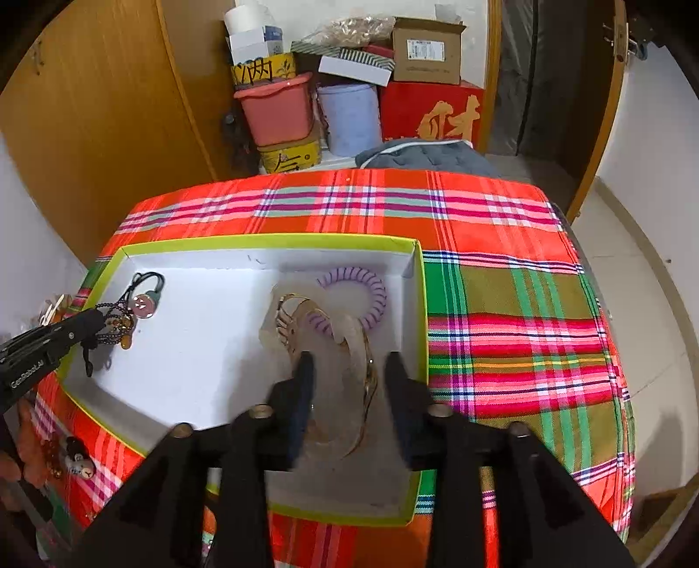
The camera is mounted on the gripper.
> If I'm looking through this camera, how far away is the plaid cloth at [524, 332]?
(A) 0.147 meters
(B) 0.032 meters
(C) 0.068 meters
(A) 0.147 meters
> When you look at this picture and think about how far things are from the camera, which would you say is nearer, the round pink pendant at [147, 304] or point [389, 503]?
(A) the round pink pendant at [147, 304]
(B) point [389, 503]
(B) point [389, 503]
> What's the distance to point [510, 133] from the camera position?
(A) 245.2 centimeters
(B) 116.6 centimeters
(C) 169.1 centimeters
(B) 116.6 centimeters
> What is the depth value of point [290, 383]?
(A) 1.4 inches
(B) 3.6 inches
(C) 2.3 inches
(B) 3.6 inches
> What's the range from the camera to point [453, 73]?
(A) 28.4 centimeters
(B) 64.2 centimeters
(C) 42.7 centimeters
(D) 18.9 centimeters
(B) 64.2 centimeters
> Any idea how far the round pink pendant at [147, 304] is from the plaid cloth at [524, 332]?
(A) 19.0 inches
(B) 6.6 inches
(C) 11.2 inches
(C) 11.2 inches
